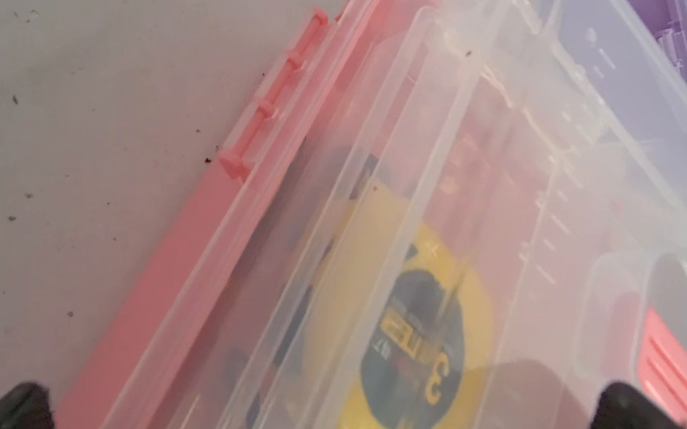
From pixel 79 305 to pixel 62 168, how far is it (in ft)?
0.132

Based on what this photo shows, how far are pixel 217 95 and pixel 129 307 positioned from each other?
7.4 centimetres

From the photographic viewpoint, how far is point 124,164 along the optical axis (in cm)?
18.0

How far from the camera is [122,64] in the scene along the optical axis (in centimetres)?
17.9

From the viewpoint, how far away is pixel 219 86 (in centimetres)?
19.9

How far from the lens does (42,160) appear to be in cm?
16.6

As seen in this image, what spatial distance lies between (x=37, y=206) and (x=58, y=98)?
0.105ft

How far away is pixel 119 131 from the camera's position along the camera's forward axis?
0.588 feet

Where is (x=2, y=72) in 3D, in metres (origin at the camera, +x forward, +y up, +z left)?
(0.159, 0.041, 0.105)

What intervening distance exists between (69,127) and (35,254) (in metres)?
0.038

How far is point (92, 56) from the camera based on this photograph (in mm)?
174

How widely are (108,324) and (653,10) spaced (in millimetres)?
301

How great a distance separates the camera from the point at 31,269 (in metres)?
0.166

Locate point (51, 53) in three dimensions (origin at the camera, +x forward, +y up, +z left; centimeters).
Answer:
(16.6, 4.9, 9.4)

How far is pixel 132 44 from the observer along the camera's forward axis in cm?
18.1

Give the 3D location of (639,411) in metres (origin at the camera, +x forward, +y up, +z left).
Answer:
(0.093, -0.028, -0.046)

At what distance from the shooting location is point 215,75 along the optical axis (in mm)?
198
